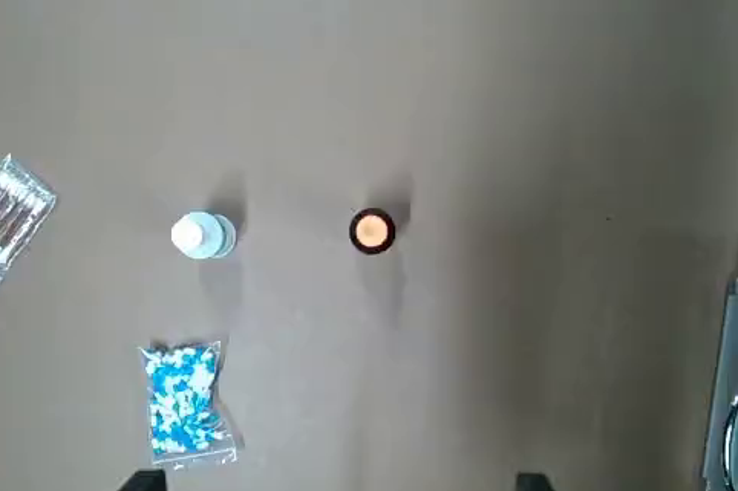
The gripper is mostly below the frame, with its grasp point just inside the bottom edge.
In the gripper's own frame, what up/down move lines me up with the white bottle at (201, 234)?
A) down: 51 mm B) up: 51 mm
B)
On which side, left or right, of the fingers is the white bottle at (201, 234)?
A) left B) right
A)
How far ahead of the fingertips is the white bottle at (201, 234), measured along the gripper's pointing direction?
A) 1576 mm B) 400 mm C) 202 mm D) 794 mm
B)
